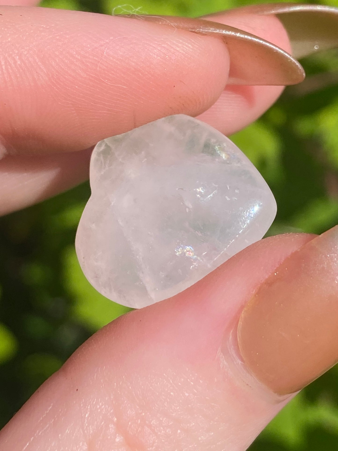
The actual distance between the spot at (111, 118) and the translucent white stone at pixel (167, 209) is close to 13 millimetres.
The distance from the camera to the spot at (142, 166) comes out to 63 millimetres.
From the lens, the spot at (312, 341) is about 55 millimetres away.
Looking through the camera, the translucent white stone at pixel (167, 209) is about 62 millimetres away.
